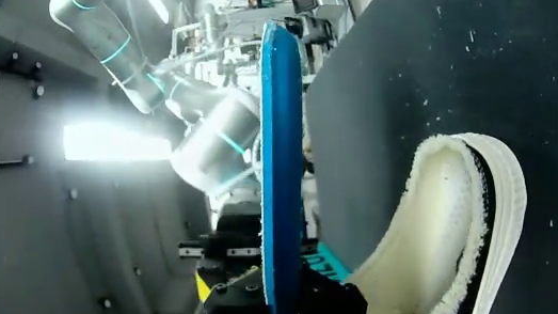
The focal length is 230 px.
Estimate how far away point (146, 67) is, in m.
0.44
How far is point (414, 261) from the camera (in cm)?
14.9
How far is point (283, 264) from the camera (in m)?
0.07
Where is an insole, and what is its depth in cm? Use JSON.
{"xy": [279, 168], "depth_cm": 6.8}
